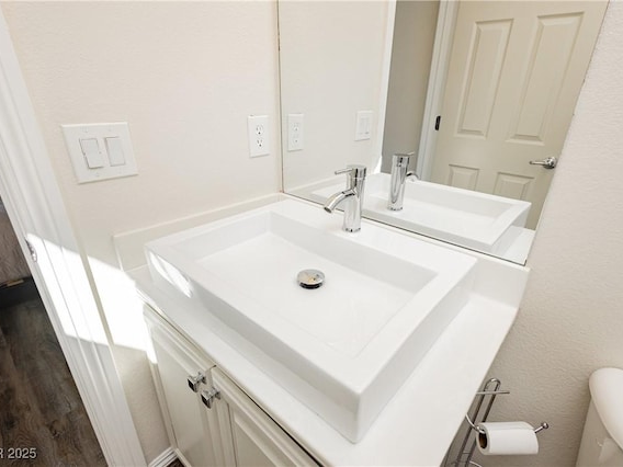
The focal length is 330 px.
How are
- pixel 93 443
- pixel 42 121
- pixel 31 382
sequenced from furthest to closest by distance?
pixel 31 382, pixel 93 443, pixel 42 121

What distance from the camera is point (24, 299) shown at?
2285 millimetres

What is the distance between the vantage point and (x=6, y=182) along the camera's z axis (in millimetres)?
734

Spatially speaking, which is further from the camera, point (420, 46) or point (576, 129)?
point (420, 46)

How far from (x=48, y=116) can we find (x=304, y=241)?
2.20 ft

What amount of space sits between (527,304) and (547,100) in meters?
0.47

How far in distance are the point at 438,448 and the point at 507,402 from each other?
0.55 metres

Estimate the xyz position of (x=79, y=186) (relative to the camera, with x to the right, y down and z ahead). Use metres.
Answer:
(-0.55, -0.11, 0.80)

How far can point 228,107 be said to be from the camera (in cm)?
100

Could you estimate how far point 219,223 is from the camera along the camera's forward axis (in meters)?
1.01

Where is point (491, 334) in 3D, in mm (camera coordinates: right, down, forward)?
(397, 222, 698)

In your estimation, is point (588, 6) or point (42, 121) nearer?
point (588, 6)

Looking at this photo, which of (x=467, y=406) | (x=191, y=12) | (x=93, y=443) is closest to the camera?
(x=467, y=406)

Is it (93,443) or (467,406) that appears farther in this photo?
(93,443)

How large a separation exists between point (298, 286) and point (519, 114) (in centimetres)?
67

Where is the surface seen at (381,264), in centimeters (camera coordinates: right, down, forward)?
(18, 8, 83)

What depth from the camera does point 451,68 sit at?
2.71 ft

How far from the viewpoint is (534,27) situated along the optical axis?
68 cm

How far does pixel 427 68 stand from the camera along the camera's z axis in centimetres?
88

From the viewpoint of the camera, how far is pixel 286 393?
571mm

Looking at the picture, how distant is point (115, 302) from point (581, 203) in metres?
1.17

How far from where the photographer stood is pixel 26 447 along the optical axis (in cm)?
138

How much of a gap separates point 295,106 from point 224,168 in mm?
336
